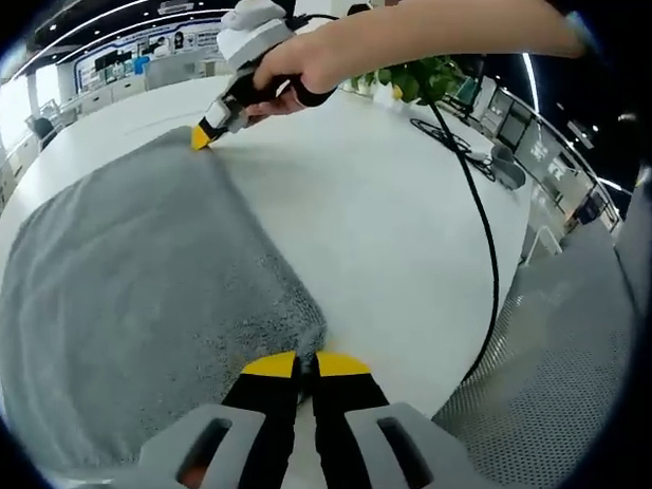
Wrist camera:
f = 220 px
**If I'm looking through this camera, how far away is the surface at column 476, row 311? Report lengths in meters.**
0.178 meters

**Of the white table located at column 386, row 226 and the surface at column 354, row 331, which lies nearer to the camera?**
The surface at column 354, row 331

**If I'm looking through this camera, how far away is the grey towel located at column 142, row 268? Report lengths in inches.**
4.8 inches

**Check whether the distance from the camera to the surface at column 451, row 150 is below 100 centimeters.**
Yes

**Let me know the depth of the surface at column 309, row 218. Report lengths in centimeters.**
20.0 centimeters

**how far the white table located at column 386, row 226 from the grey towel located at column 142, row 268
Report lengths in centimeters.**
21.8 centimeters

